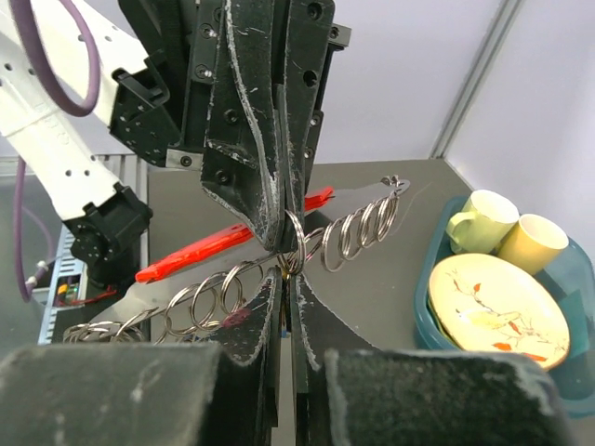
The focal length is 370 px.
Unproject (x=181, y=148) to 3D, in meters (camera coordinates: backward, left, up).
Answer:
(-0.194, 0.062, 0.042)

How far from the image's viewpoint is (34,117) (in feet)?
1.214

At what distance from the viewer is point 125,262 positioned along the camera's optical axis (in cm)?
49.6

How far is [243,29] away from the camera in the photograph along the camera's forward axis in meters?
0.154

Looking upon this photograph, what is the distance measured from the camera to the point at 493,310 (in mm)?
550

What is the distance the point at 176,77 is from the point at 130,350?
0.267m

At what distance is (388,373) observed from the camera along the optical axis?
0.033 meters

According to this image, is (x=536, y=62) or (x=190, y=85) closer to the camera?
(x=190, y=85)

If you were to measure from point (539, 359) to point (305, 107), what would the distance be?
0.519 m

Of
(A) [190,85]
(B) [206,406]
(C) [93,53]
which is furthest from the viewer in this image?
(C) [93,53]

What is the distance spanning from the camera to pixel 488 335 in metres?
0.518

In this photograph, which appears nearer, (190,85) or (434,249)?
(190,85)

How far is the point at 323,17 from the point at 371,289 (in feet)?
1.582

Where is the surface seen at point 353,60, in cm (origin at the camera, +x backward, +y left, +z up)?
(-72.9, -11.3, 33.2)

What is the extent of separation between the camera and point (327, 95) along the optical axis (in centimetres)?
76.2

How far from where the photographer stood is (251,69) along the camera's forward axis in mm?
153

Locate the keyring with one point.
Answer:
(293, 243)

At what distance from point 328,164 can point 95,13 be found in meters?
0.586
